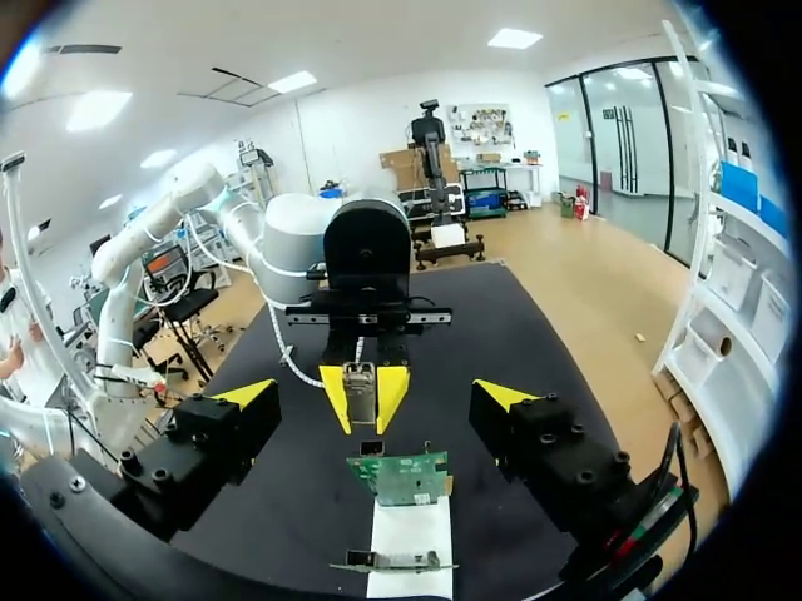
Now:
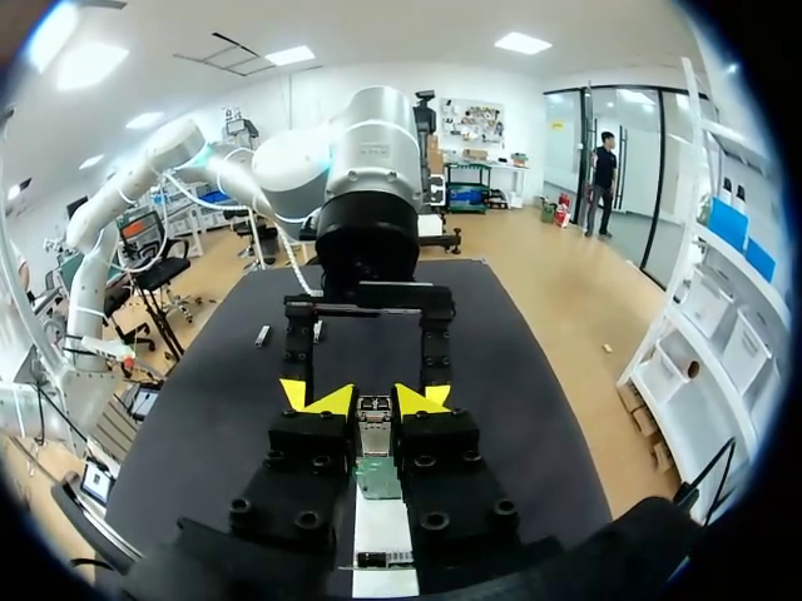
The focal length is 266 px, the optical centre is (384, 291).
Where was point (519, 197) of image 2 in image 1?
[537, 195]
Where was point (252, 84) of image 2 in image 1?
[260, 114]
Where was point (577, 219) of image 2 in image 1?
[596, 210]
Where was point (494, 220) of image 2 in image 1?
[515, 222]
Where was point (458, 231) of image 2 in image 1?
[480, 237]
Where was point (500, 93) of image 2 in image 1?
[503, 92]
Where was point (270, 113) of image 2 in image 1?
[281, 139]
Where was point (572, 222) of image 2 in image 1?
[591, 213]
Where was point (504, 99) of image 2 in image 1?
[508, 98]
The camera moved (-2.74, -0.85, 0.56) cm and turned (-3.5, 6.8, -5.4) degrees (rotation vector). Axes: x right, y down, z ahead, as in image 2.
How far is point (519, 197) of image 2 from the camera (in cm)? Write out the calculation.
Same point in image 1: (537, 195)
Lens distortion: too large to triangulate
Depth by eye ≈ 361.6 cm
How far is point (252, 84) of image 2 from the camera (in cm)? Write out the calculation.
Same point in image 1: (260, 114)
Lens distortion: too large to triangulate
Depth by eye ≈ 271.9 cm
